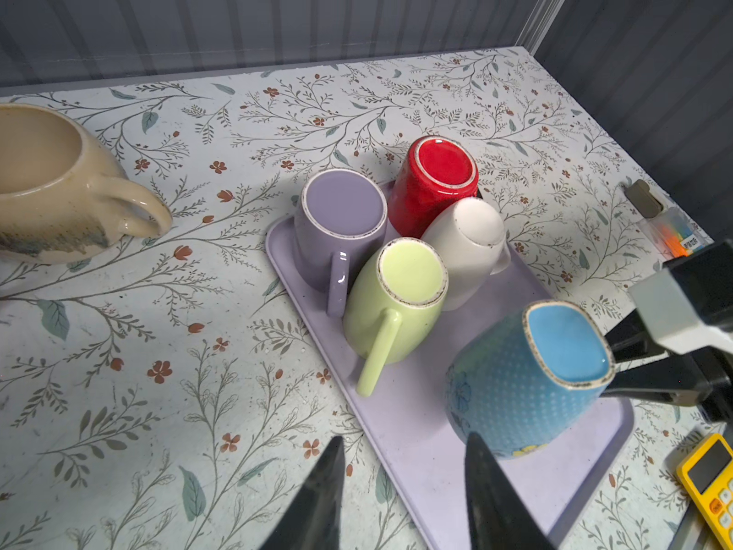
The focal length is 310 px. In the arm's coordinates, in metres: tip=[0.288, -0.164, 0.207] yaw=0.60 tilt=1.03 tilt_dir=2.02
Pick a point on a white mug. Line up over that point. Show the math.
White mug: pixel (466, 232)
Going straight down, the gripper lands at: (345, 467)
Gap right in the image ≈ 0.081 m
Gap up in the image ≈ 0.163 m
Image right, in the arm's axes = (cos(yaw), sin(yaw)) = (cos(0.60), sin(0.60)) = (0.825, 0.565)
Image up, in the arm's axes = (-sin(yaw), cos(yaw)) = (-0.565, 0.825)
Move = gap right × image right + gap up × image up = 0.081 × (0.825, 0.565) + 0.163 × (-0.565, 0.825) = (-0.025, 0.180) m
New position = tip + move = (0.288, -0.164) + (-0.025, 0.180) = (0.263, 0.016) m
Distance to move = √((-0.025)² + 0.180²) = 0.182 m
Already lined up (within 0.02 m)? 0.182 ≥ 0.02, so no
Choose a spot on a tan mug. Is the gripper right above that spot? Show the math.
Tan mug: pixel (51, 197)
Going straight down, the gripper lands at: (345, 467)
Gap right in the image ≈ -0.218 m
Gap up in the image ≈ 0.148 m
Image right, in the arm's axes = (cos(yaw), sin(yaw)) = (cos(0.60), sin(0.60)) = (0.825, 0.565)
Image up, in the arm's axes = (-sin(yaw), cos(yaw)) = (-0.565, 0.825)
Move = gap right × image right + gap up × image up = -0.218 × (0.825, 0.565) + 0.148 × (-0.565, 0.825) = (-0.263, -0.001) m
New position = tip + move = (0.288, -0.164) + (-0.263, -0.001) = (0.025, -0.165) m
Distance to move = √((-0.263)² + (-0.001)²) = 0.263 m
Lined up (within 0.02 m)? 0.263 ≥ 0.02, so no
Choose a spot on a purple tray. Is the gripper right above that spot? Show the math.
Purple tray: pixel (555, 478)
Going straight down, the gripper lands at: (345, 467)
Gap right in the image ≈ 0.202 m
Gap up in the image ≈ -0.010 m
Image right, in the arm's axes = (cos(yaw), sin(yaw)) = (cos(0.60), sin(0.60)) = (0.825, 0.565)
Image up, in the arm's axes = (-sin(yaw), cos(yaw)) = (-0.565, 0.825)
Move = gap right × image right + gap up × image up = 0.202 × (0.825, 0.565) + (-0.010) × (-0.565, 0.825) = (0.172, 0.106) m
New position = tip + move = (0.288, -0.164) + (0.172, 0.106) = (0.460, -0.058) m
Distance to move = √(0.172² + 0.106²) = 0.202 m
Lined up (within 0.02 m)? 0.202 ≥ 0.02, so no
